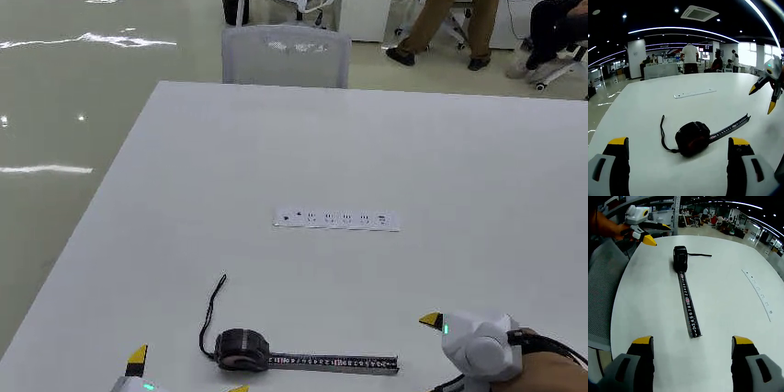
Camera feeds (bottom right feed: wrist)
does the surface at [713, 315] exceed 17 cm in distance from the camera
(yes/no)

Yes

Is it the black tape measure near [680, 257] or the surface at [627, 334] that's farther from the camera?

The black tape measure near [680, 257]

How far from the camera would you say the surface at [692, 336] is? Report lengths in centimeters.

17.5 cm

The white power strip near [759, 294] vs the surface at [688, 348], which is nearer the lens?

The surface at [688, 348]

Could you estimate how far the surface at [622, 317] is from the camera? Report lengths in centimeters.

19.7 cm

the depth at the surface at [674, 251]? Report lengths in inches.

10.4 in

